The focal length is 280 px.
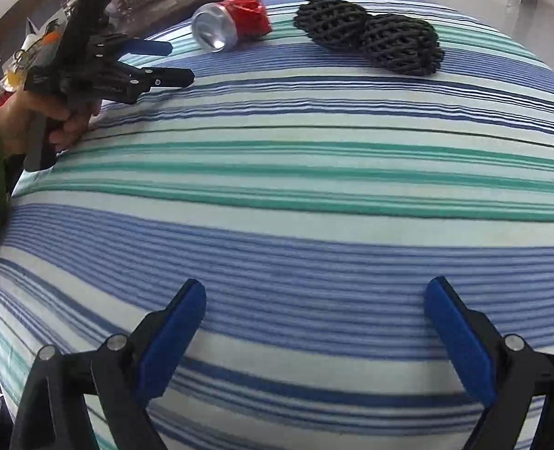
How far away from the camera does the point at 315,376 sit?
0.103 meters

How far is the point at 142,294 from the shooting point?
0.140 meters

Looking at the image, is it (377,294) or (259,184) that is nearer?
(377,294)

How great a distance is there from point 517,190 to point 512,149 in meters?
0.034

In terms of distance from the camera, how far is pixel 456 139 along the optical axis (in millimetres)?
141

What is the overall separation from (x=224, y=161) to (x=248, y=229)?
53 millimetres

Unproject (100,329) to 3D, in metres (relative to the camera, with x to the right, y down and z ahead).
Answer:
(-0.105, 0.062, 0.135)

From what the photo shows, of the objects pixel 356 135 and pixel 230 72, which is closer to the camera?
pixel 356 135

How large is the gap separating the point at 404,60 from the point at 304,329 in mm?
182

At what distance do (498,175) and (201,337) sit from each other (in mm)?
179

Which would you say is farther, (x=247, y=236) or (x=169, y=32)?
(x=169, y=32)

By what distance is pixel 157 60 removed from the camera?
291mm

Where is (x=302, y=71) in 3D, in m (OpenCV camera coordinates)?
(0.018, -0.122, 0.203)

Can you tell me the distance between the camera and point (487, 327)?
0.226 feet

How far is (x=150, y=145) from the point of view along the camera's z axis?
0.658 feet

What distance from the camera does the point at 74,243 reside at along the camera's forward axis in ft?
0.569

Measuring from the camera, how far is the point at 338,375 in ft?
0.332

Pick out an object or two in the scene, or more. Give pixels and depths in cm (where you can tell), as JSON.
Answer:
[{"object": "can", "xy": [231, 23], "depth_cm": 20.8}, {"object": "net", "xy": [369, 37]}]
